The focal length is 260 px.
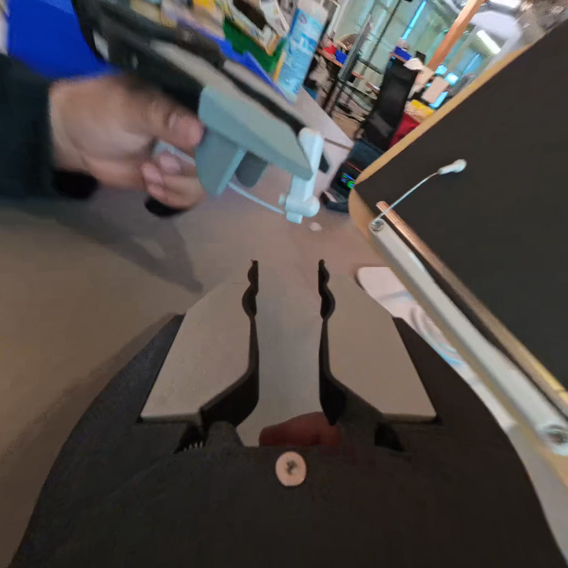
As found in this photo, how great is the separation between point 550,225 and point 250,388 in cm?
25.7

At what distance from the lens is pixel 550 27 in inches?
167.13

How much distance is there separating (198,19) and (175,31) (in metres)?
1.253

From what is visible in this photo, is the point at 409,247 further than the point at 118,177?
Yes

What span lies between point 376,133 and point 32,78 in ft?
8.899

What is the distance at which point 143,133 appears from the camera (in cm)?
16.8

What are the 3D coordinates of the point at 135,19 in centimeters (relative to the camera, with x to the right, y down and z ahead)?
(-7.6, -13.5, 13.9)

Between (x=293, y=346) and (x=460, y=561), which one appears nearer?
(x=460, y=561)

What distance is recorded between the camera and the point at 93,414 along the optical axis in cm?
6.3

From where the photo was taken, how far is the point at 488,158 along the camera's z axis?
0.231 meters

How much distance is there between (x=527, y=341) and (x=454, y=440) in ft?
0.621

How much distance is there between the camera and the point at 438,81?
12.587ft

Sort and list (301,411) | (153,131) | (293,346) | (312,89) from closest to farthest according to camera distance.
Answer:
1. (153,131)
2. (301,411)
3. (293,346)
4. (312,89)

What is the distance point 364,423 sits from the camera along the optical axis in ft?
0.208

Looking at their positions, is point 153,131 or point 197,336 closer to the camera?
point 197,336

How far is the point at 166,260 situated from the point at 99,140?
97 millimetres

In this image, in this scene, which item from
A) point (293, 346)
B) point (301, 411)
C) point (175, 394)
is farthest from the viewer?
point (293, 346)

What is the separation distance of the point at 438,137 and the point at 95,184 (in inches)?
13.22

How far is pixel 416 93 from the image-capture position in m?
3.871

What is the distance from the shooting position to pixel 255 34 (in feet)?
2.678

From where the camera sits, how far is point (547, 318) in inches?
7.25

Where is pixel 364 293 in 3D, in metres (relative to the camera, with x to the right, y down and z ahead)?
(0.032, 0.004, 0.105)

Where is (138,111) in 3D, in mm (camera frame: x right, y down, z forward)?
(-84, -99, 156)
